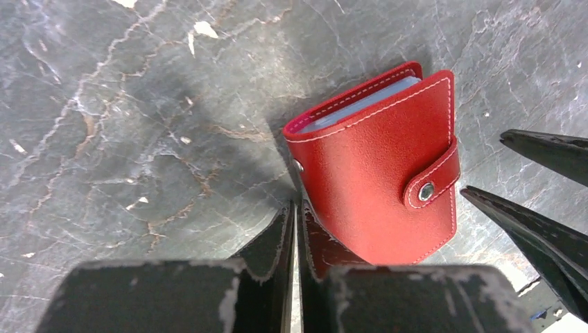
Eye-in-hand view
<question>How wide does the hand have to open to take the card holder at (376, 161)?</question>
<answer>3.0 inches</answer>
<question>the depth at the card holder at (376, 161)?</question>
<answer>5.1 inches</answer>
